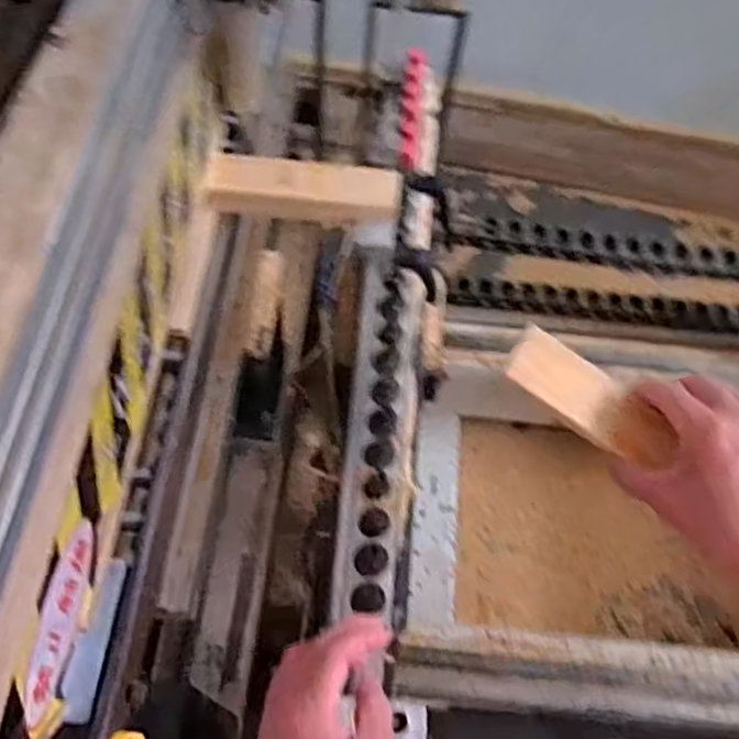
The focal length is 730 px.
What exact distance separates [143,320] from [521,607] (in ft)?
3.646

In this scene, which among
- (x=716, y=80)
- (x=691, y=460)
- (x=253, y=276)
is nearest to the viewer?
(x=691, y=460)

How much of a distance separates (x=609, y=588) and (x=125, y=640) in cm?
112.7

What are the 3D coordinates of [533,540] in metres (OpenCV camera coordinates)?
(0.319, 0.332, 1.422)

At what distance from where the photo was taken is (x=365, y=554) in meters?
0.615

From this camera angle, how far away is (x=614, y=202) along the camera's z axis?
1778 millimetres

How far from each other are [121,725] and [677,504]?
1.231 ft

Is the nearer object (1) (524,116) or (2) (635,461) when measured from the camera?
(2) (635,461)

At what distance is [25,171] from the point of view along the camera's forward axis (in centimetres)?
32.3

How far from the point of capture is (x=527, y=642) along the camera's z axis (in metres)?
1.095

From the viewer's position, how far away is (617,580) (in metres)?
1.389

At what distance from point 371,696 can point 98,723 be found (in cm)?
16.6

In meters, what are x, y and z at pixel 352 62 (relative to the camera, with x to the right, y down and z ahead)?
(-0.023, -0.416, 0.981)

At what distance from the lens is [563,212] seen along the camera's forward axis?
1.820 meters

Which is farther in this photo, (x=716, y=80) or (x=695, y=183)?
(x=716, y=80)

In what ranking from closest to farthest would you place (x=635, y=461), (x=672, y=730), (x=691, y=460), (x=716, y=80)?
(x=691, y=460) → (x=635, y=461) → (x=672, y=730) → (x=716, y=80)

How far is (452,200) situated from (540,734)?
46.28 inches

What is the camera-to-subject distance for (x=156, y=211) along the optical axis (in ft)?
1.568

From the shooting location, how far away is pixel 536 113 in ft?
5.563

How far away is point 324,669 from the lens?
1.378 ft

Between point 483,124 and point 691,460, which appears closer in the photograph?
point 691,460

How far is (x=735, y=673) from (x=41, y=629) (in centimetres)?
110.0

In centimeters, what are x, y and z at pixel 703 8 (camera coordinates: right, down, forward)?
(85.8, -93.0, 187.0)
